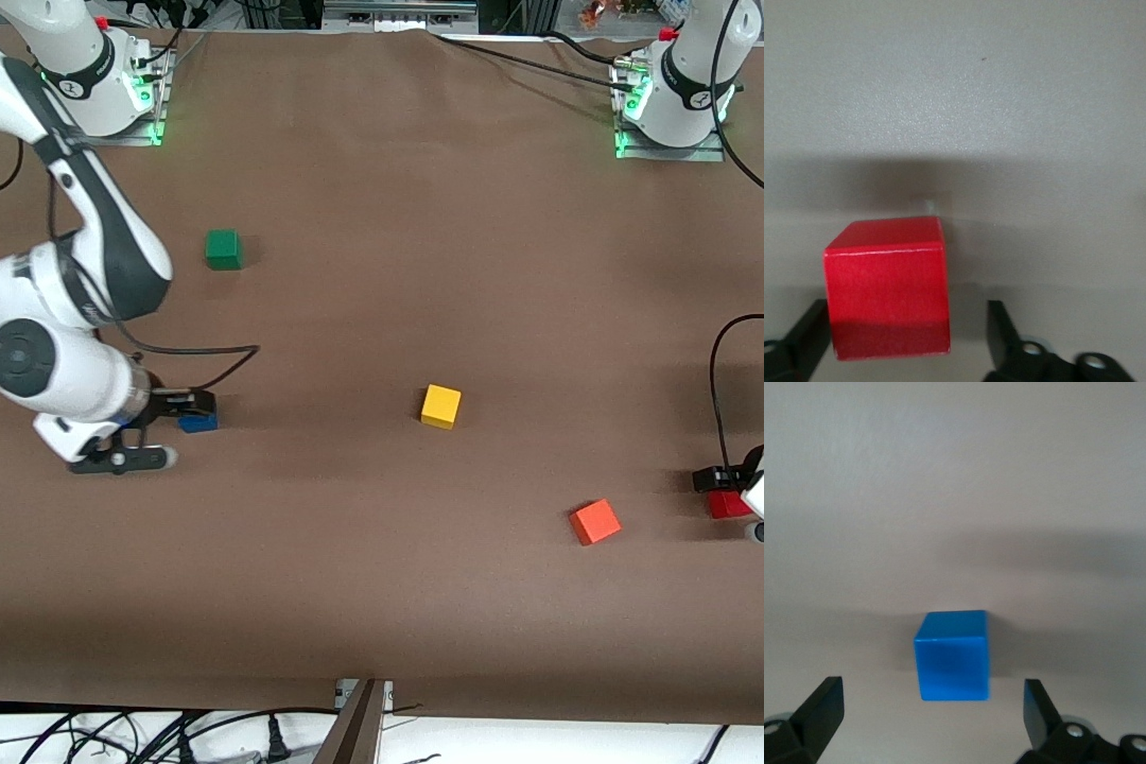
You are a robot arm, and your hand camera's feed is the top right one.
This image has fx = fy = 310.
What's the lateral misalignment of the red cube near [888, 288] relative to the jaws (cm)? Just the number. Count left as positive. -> +0.6
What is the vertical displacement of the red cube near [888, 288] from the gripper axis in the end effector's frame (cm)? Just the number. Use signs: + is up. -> +2.9
